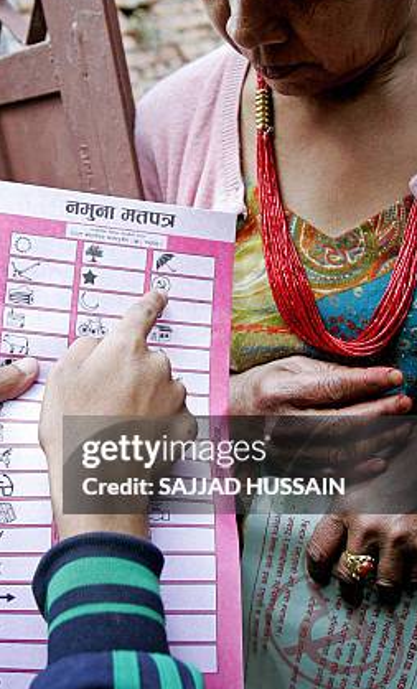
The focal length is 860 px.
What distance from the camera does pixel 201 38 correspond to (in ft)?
14.7

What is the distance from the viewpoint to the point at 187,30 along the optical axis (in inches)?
171

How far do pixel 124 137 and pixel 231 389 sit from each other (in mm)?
480

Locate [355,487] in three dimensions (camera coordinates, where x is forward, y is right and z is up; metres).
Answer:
(1.01, 0.17, -0.16)

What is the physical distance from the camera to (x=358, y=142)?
1.07 m

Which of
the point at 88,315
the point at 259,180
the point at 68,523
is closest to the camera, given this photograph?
the point at 68,523

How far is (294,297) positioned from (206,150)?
256 millimetres

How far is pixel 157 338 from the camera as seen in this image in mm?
923

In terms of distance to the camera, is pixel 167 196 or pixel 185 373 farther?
pixel 167 196

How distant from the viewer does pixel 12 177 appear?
74.6 inches

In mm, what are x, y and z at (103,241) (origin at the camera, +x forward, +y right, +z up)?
(927, -114, 111)

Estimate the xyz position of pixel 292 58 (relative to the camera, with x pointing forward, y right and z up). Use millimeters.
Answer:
(970, 96, 324)

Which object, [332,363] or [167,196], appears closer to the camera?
[332,363]

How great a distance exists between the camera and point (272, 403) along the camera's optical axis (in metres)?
1.02

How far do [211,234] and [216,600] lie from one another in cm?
38

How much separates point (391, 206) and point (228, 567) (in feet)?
1.49

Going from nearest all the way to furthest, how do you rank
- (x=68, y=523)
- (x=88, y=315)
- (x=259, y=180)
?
(x=68, y=523)
(x=88, y=315)
(x=259, y=180)

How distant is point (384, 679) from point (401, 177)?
0.58m

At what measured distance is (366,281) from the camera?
102 cm

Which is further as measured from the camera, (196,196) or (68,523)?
(196,196)

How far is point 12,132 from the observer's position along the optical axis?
1.82 meters

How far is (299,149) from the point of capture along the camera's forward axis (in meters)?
1.11

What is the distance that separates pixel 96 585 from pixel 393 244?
0.54m
